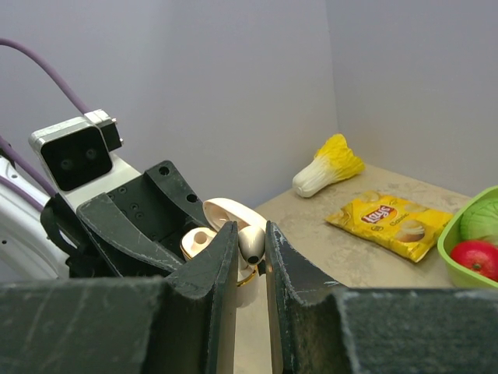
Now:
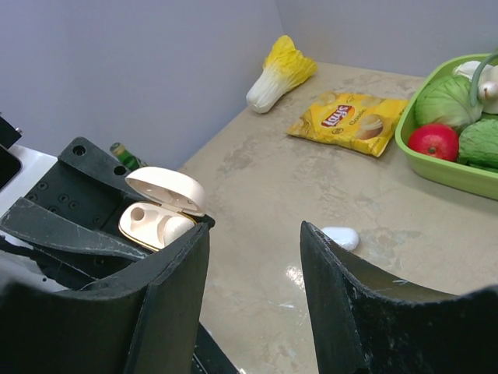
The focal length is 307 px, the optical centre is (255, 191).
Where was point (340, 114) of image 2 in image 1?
[381, 214]
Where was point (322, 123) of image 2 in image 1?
[362, 218]
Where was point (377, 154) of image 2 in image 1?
[416, 260]
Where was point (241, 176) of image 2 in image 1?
hidden
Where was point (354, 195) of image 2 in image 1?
hidden
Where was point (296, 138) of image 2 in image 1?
[333, 226]
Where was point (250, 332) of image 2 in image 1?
out of view
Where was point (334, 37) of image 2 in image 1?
[386, 144]
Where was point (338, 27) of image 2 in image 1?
[390, 136]
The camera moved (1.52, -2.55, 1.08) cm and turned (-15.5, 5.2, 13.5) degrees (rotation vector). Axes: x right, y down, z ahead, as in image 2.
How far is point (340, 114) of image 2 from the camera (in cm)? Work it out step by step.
Same point in image 1: (381, 214)
Lens distortion: small
Without the rotation = (381, 214) rotated by (15.5, -5.2, -13.5) degrees = (345, 104)
Disparity in y = 104 - 114 = -10 px
Pixels from centre = 104 - 191 = -87 px
Depth = (focal length * move down - pixels from centre * move ahead) / disparity = (307 * (-2.55) - (-87) * 1.08) / (-10) = (-782.85 - (-93.96)) / (-10) = -688.89 / (-10) = 68.9 cm
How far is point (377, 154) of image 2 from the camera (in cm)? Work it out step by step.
Same point in image 1: (416, 260)
Lens distortion: small
Without the rotation = (416, 260) rotated by (15.5, -5.2, -13.5) degrees = (383, 141)
Disparity in y = 141 - 154 = -13 px
Pixels from centre = 141 - 191 = -50 px
Depth = (focal length * move down - pixels from centre * move ahead) / disparity = (307 * (-2.55) - (-50) * 1.08) / (-13) = (-782.85 - (-54)) / (-13) = -728.85 / (-13) = 56.1 cm
